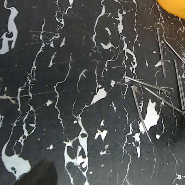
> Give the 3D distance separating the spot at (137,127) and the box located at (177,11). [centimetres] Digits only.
17.4
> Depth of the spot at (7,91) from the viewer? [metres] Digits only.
0.226
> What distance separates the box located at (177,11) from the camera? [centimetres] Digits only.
26.5
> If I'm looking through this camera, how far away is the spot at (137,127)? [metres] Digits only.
0.250
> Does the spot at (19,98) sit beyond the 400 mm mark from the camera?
No
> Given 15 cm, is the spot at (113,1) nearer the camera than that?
No
